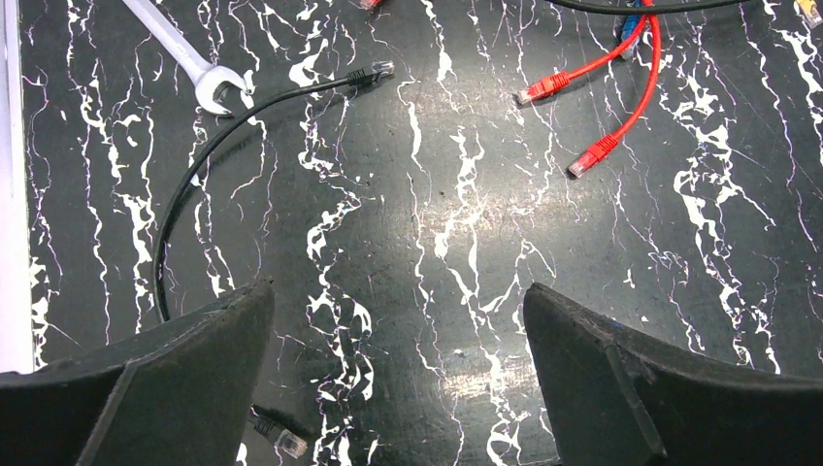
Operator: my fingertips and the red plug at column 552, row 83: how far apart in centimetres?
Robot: 28.6 cm.
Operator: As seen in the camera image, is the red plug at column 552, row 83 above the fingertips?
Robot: Yes.
